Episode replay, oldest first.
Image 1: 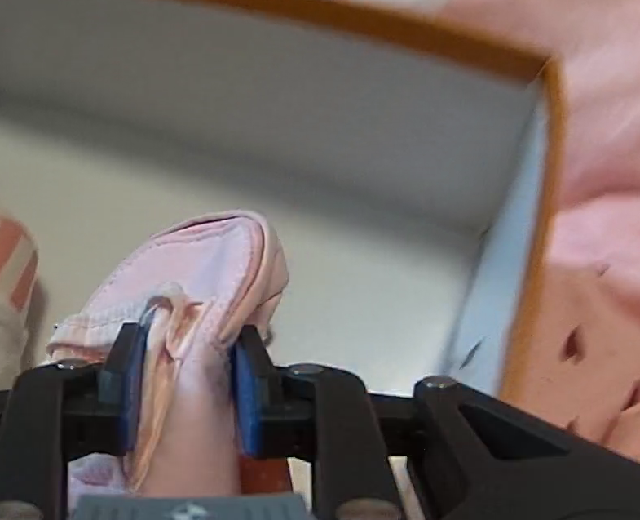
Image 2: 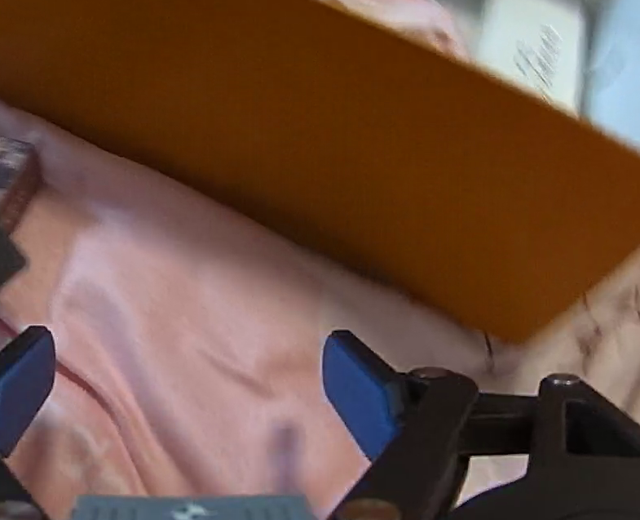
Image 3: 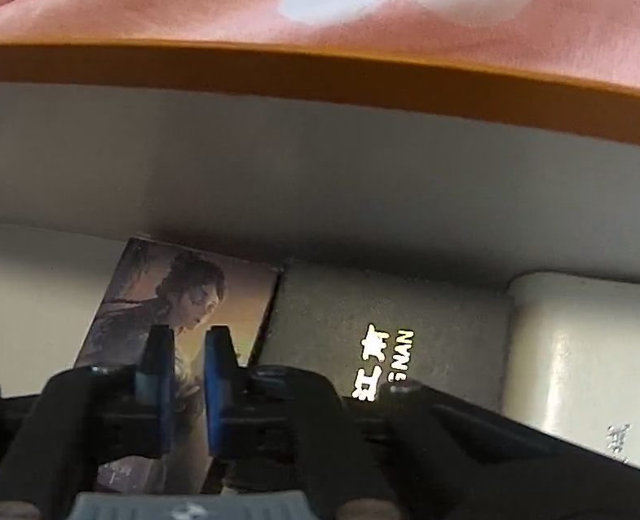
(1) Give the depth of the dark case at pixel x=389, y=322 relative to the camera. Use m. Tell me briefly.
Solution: Roughly 0.19 m.
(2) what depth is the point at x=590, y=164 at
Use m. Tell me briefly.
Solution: Maybe 0.14 m.
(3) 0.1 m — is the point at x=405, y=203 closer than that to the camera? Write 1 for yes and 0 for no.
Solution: 0
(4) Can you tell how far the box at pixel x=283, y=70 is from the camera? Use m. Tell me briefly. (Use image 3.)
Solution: 0.13 m.
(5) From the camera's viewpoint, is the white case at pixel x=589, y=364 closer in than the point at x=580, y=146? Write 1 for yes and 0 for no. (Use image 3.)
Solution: 0
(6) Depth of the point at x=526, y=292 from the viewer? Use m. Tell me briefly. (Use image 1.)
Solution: 0.16 m from the camera.
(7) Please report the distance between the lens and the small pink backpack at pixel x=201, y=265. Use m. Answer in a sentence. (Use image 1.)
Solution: Its depth is about 0.14 m.
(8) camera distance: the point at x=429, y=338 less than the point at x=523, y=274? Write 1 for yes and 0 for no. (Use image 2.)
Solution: 0
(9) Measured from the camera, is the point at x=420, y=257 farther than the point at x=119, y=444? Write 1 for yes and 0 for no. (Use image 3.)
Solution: 1
